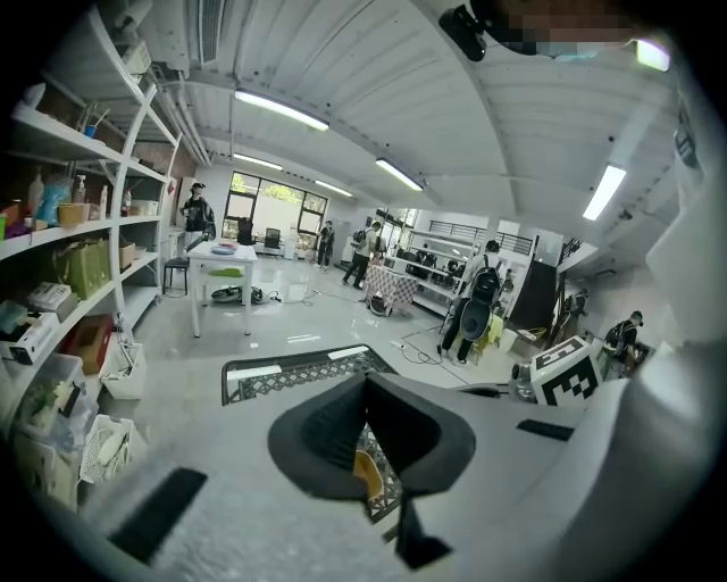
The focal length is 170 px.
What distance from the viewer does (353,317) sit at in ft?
8.709

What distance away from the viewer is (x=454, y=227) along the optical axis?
5.619m

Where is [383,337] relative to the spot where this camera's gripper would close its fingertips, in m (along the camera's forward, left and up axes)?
(2.205, -0.264, -0.605)

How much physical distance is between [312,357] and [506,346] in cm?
368.1

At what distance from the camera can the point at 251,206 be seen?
182.42 inches

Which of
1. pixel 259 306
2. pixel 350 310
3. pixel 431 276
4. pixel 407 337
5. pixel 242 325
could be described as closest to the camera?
pixel 242 325

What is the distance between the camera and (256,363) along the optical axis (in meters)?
0.512

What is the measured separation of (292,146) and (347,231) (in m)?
3.667

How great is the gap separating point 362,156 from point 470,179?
6.995ft

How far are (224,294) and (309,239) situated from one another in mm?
4529

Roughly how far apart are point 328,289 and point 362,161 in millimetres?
2912

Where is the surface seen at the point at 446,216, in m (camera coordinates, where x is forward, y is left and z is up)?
(5.738, -3.100, 2.728)

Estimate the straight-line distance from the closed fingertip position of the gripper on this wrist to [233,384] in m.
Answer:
0.555

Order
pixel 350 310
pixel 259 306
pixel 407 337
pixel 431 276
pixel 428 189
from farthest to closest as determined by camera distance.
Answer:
1. pixel 431 276
2. pixel 428 189
3. pixel 350 310
4. pixel 407 337
5. pixel 259 306

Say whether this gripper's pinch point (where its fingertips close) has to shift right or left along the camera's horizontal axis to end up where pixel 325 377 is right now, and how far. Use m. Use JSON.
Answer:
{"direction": "left", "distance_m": 0.145}

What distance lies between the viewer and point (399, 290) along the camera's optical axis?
2946 millimetres

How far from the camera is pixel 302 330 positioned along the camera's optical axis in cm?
196.1

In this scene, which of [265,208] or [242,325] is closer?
[242,325]

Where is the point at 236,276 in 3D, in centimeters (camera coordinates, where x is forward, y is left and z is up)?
(140.4, 120.0, 12.1)

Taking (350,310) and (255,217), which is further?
(255,217)

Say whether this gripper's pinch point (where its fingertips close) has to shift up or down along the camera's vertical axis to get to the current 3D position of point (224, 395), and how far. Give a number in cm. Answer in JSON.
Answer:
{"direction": "down", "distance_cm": 24.6}

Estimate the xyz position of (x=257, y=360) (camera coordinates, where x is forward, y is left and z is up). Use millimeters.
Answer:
(520, 374, -251)

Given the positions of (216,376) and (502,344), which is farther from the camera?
(502,344)

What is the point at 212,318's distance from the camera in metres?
1.545

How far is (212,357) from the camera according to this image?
110.7 cm

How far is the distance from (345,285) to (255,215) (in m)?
3.923

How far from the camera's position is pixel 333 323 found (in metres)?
2.324
